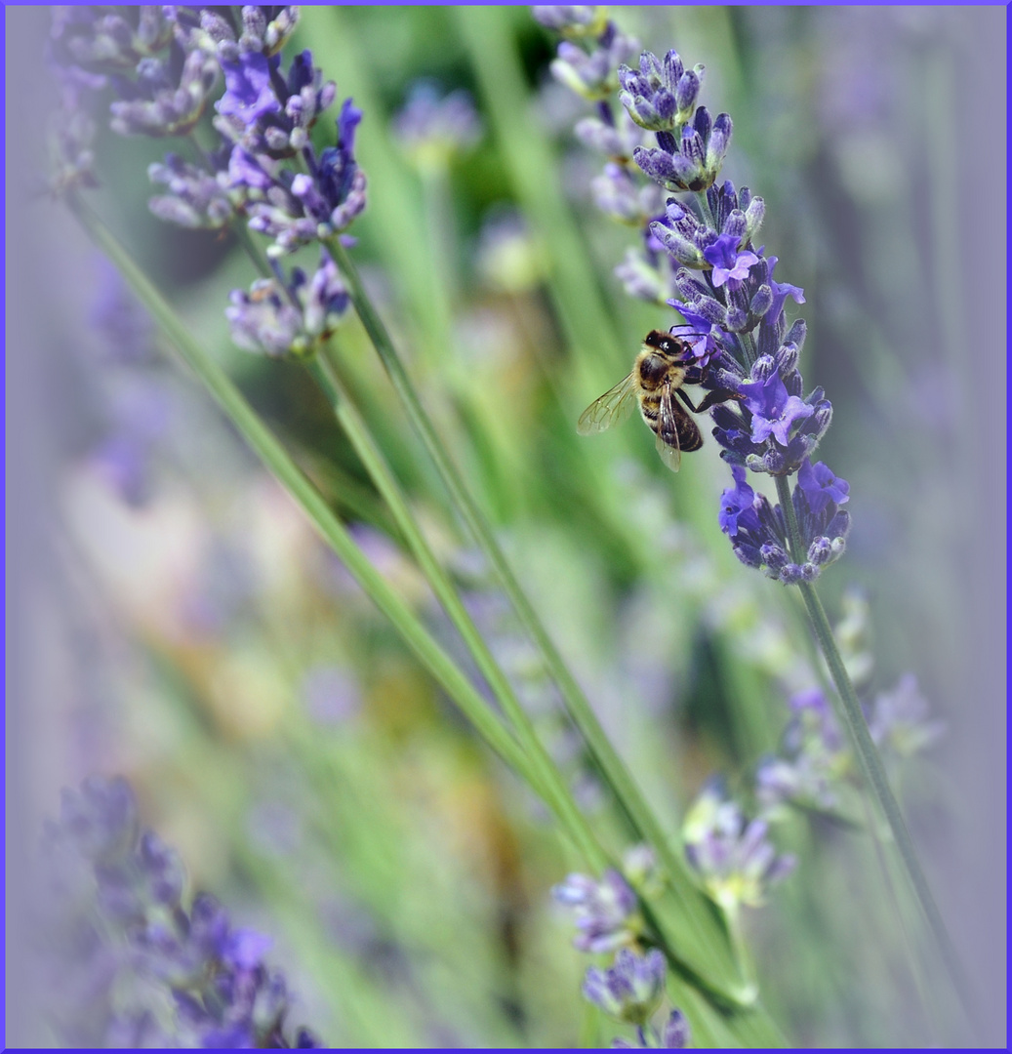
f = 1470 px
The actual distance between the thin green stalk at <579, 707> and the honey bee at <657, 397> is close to 3.4 centimeters.
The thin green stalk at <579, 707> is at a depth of 13.8 centimeters.
